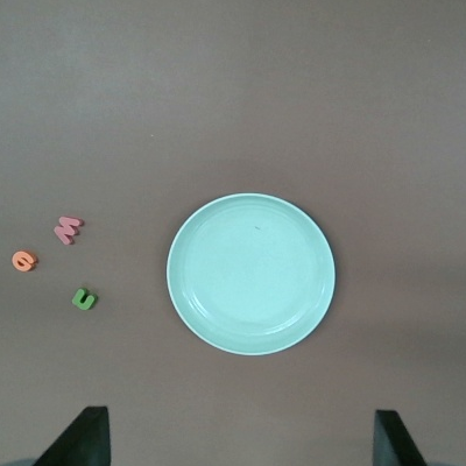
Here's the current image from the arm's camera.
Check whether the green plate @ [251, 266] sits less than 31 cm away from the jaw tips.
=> No
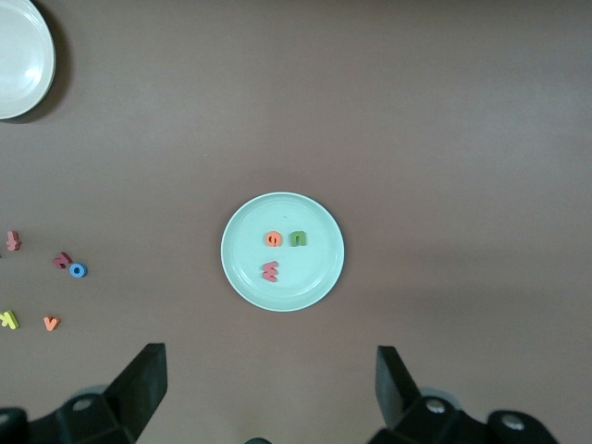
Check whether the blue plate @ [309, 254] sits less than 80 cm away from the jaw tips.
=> Yes
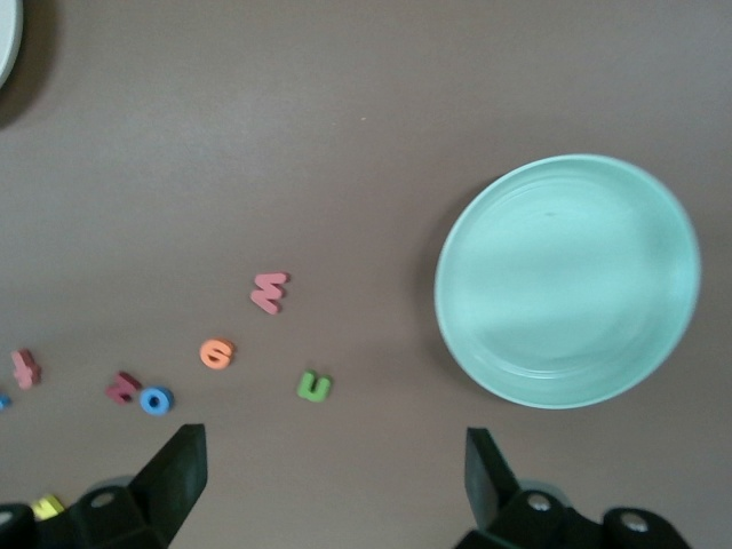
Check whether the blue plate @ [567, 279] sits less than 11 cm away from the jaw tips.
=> No
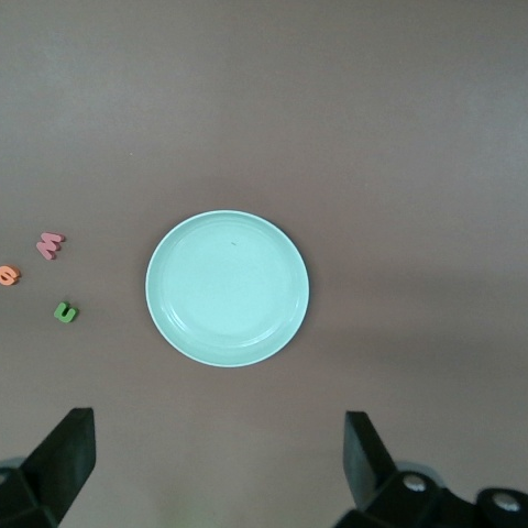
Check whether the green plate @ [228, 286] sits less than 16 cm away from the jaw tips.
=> No
